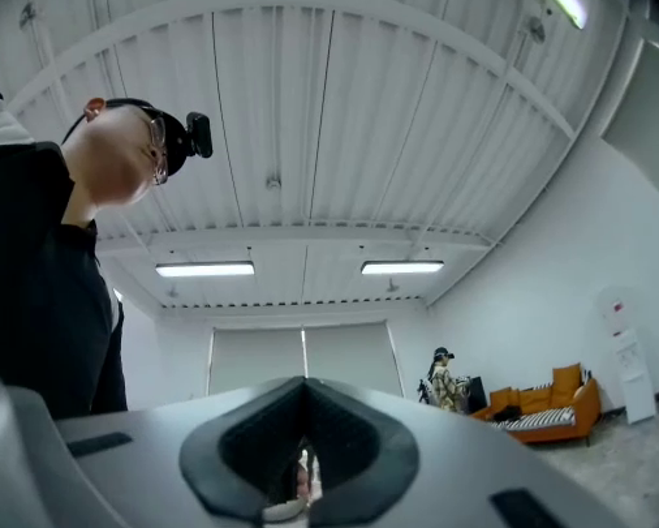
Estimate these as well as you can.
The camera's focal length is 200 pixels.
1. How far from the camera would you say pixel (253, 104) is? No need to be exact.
About 117 cm.
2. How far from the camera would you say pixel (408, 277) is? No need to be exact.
About 344 cm.
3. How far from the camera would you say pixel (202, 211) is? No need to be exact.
About 176 cm.
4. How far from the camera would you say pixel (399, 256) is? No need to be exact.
About 289 cm.
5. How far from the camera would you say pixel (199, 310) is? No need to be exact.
About 326 cm.
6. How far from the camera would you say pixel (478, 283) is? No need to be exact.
About 304 cm.
